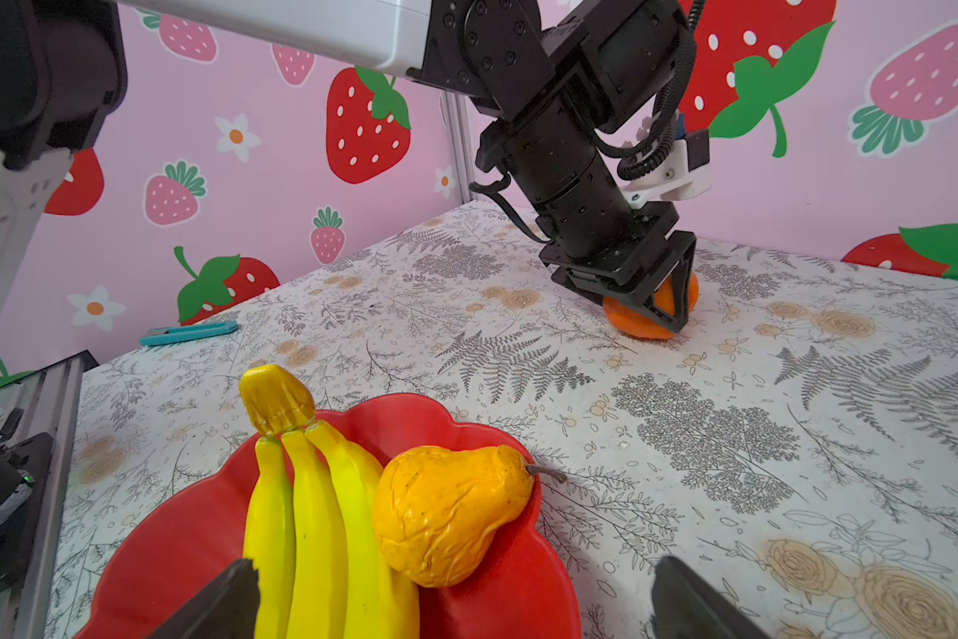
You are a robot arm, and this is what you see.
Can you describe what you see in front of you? A red bowl with a scalloped rim holds toy-like bananas and a yellow pear in the foreground. Behind it, a black robot arm has its gripper around an orange object resting on the table. A pink backdrop decorated with strawberries and small white flowers surrounds the area.
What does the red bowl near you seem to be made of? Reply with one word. Plastic
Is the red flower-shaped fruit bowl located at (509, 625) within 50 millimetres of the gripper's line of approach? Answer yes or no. no
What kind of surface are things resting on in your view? A table surface with a botanical print
